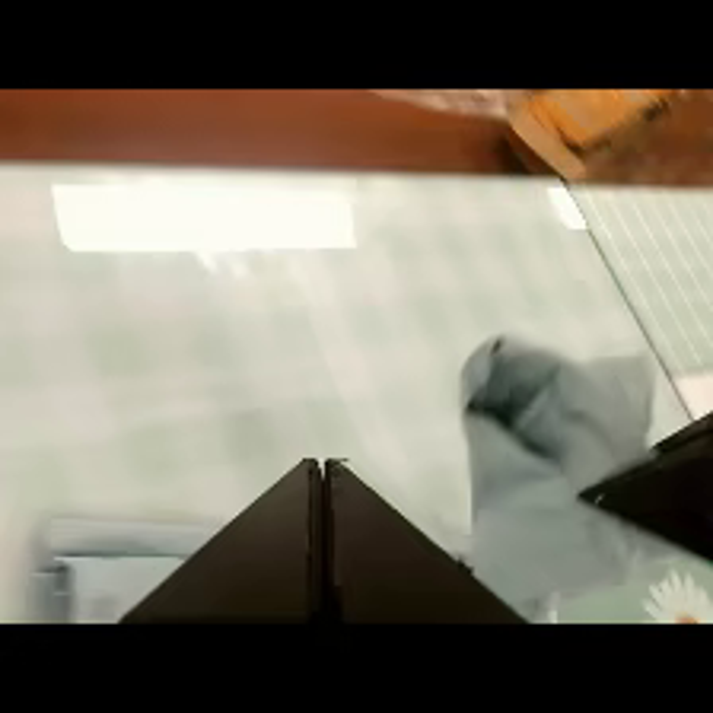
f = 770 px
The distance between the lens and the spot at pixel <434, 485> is 637 millimetres.
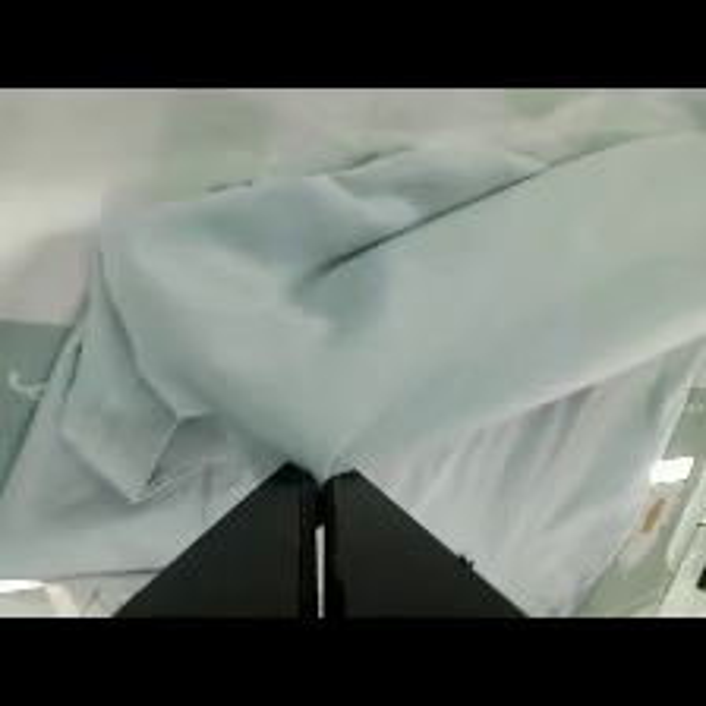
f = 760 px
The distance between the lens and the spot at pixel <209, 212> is 239 millimetres.
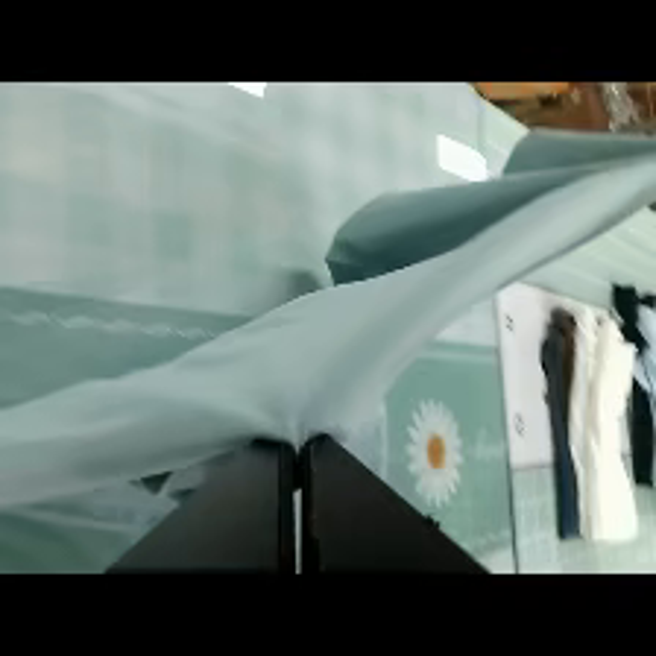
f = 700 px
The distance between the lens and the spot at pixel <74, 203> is 509 millimetres.
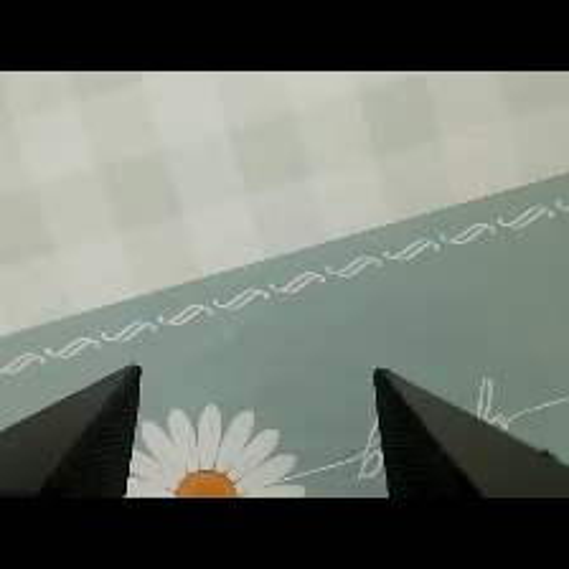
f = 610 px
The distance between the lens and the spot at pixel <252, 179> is 349 millimetres.
